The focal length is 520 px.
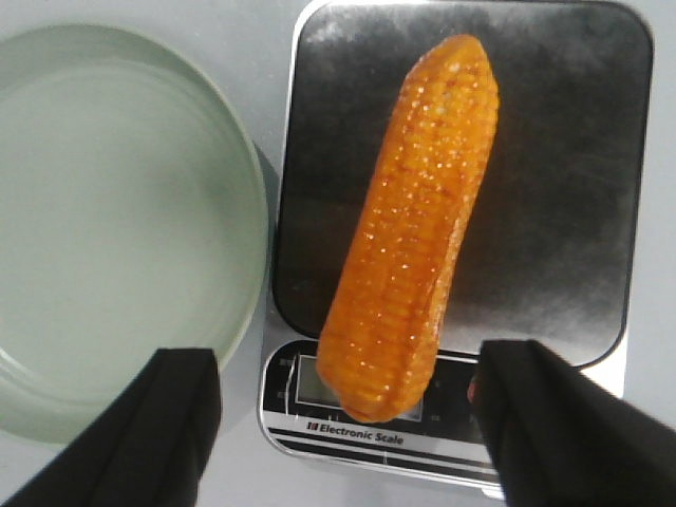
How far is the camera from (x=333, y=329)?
17.8cm

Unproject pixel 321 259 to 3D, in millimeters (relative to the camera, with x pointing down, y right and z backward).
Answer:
(7, -5, -213)

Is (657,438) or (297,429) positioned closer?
(657,438)

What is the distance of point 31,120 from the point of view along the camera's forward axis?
265 millimetres

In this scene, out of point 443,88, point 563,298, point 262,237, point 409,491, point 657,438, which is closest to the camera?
point 657,438

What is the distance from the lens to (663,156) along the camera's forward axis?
0.228 meters

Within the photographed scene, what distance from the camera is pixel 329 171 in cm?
21.2

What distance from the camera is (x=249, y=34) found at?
0.255m

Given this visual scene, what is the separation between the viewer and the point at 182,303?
9.93 inches

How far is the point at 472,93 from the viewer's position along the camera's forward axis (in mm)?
169

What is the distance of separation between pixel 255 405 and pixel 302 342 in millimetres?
51

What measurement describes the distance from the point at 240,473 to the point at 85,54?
8.53 inches

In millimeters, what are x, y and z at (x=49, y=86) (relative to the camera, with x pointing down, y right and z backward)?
(-77, -142, -261)

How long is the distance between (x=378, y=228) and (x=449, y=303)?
0.054 meters

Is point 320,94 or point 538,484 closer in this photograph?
point 538,484

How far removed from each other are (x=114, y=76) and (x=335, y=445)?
20.2 cm

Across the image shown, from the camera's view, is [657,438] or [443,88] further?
[443,88]

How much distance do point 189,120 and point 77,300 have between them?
105 mm

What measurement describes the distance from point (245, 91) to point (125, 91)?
2.33 inches

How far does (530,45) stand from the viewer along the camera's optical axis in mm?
201

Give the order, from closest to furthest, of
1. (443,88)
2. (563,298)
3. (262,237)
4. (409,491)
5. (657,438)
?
1. (657,438)
2. (443,88)
3. (563,298)
4. (262,237)
5. (409,491)

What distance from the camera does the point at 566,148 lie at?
199 millimetres

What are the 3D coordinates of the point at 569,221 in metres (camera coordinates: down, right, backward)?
(-0.008, 0.089, -0.198)
